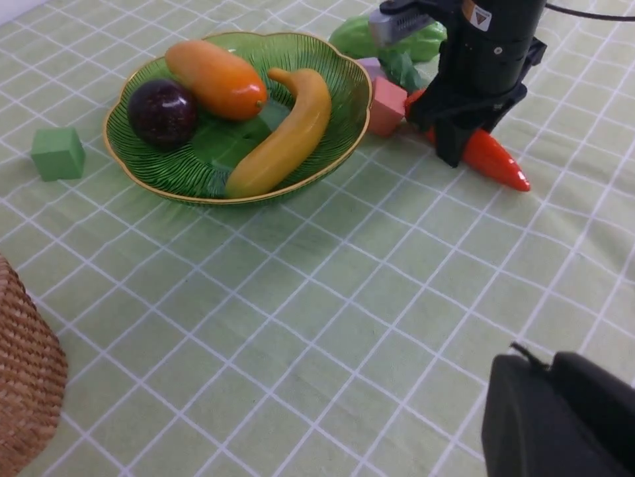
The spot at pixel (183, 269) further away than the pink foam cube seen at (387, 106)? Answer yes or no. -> No.
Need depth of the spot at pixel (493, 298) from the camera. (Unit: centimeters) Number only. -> 43.5
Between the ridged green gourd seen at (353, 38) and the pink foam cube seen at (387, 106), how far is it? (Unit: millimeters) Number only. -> 107
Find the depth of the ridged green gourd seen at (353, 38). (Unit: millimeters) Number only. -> 596
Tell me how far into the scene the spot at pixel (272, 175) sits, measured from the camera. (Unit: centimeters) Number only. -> 49.0
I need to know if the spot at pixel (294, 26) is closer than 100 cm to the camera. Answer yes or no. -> Yes.
